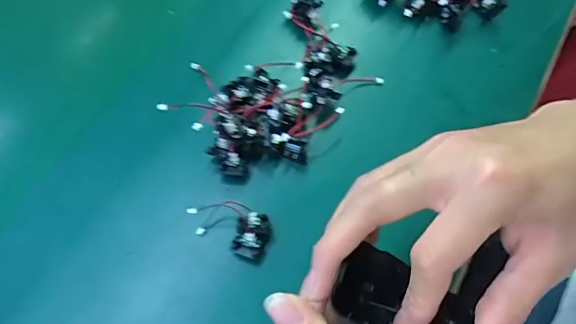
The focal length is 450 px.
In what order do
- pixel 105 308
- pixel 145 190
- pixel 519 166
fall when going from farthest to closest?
pixel 145 190 → pixel 105 308 → pixel 519 166

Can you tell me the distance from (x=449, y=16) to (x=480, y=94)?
0.076 metres

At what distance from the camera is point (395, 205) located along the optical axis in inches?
8.04

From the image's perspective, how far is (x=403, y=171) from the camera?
0.675 feet

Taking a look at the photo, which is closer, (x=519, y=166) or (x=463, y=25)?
(x=519, y=166)

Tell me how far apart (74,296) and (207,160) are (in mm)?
130

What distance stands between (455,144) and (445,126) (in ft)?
0.547

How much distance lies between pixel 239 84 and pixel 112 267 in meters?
0.163

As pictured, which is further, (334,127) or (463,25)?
(463,25)

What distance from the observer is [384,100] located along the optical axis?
36.6 centimetres

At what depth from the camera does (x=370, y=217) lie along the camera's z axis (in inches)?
8.04

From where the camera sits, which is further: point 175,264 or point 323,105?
point 323,105

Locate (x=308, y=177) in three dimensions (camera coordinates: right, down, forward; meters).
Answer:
(0.016, 0.012, 0.346)

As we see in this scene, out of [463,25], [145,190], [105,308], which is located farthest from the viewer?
[463,25]

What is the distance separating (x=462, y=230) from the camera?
0.186 metres

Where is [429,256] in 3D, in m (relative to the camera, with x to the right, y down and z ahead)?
(0.060, 0.040, 0.192)

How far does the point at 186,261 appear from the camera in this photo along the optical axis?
1.033 ft

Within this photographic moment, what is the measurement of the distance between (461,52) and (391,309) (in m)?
0.256

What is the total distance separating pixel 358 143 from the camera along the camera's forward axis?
354mm

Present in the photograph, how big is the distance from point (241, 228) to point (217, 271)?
36mm

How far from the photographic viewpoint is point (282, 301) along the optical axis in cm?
20.8

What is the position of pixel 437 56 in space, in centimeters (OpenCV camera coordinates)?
(13.1, -9.2, 39.4)

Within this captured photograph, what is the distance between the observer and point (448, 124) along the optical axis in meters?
0.360
